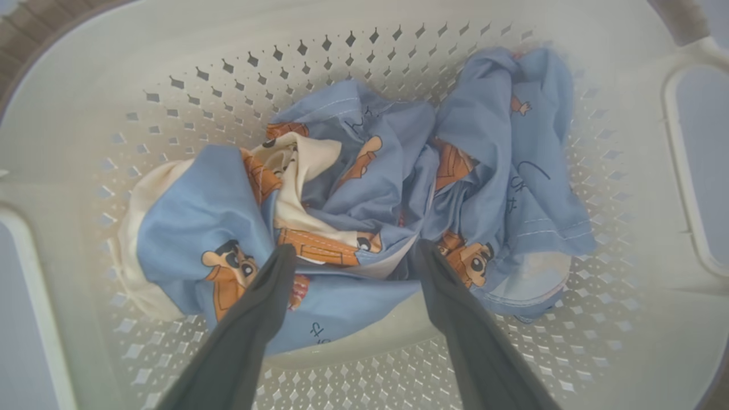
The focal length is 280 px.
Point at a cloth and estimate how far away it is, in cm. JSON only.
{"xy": [510, 218], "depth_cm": 16.2}
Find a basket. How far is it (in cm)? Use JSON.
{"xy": [168, 78], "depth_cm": 12.7}
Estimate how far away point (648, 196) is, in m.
0.14
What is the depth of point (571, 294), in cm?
18.5
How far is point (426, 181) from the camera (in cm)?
15.8
